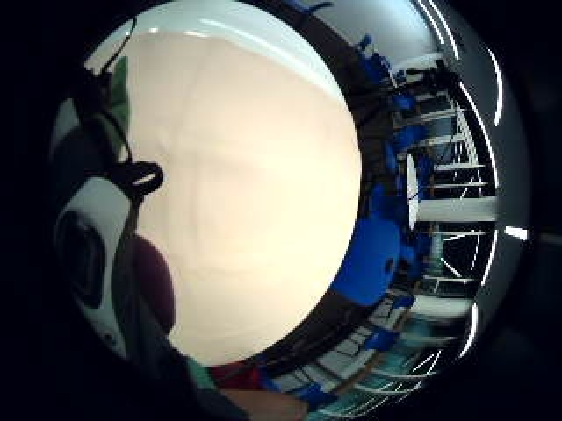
> How far away does pixel x=269, y=265 sit from the point where this was shot? No need to be exact.
Approximately 0.24 m
> How far would I have to move to get from pixel x=195, y=144 to pixel x=183, y=146 in a straight line? No need to be exact.
Approximately 0.02 m
> Tell me which of pixel x=346, y=176 and pixel x=176, y=253 sits nearer to the lens.
Pixel x=176, y=253
> In this image, is pixel x=183, y=146 over 0.091 m away from the camera? Yes or no?
Yes
> I need to know if pixel x=195, y=144 is closer than 0.11 m to the camera. Yes or no?
No
> I'd like the distance from the camera to pixel x=195, y=200. No need to be exact.
Approximately 0.17 m
